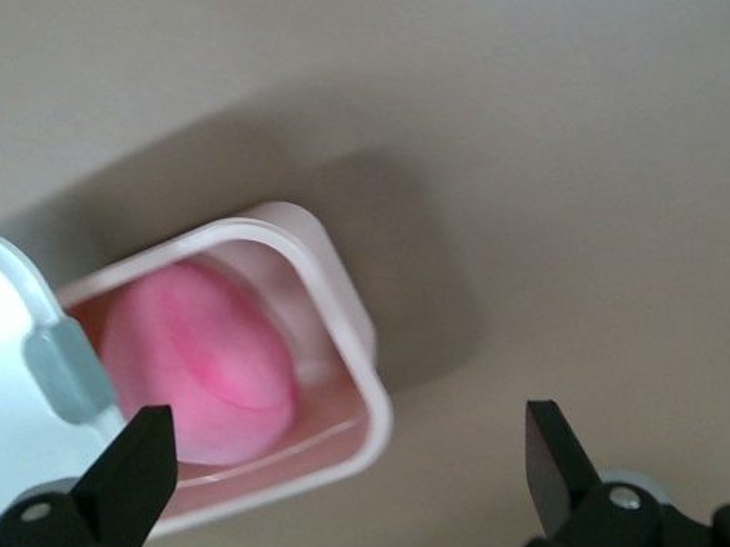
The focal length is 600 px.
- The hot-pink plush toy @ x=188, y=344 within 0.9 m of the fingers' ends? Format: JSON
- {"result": true}
